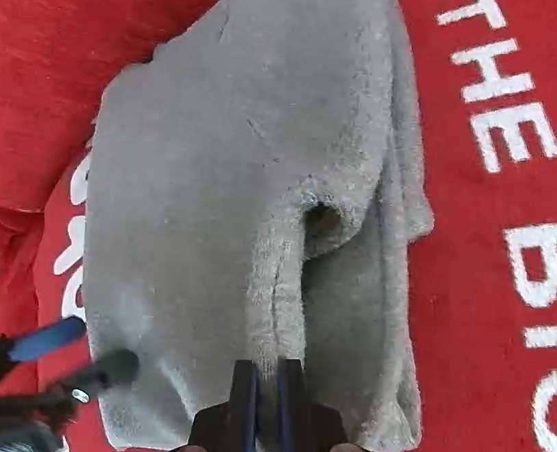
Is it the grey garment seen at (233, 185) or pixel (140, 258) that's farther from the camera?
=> pixel (140, 258)
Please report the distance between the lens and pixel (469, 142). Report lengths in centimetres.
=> 17.3
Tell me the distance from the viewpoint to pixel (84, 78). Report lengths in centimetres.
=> 33.4
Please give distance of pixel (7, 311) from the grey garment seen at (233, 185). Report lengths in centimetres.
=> 59.2
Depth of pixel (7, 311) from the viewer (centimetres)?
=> 58.4
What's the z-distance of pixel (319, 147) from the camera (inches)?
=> 6.7
